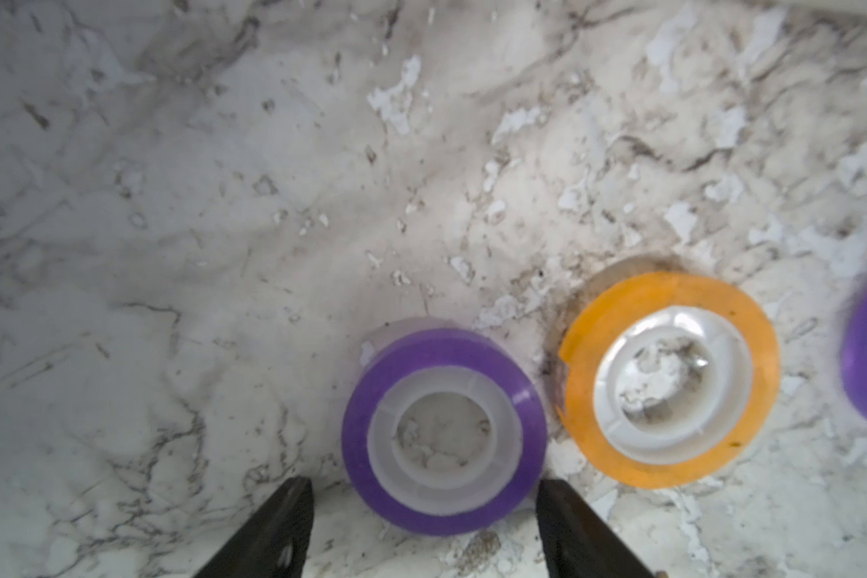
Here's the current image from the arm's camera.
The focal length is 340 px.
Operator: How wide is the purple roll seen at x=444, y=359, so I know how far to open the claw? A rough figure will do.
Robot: Around 5 centimeters.
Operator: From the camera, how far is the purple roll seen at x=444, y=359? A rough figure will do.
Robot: Around 8 centimeters.
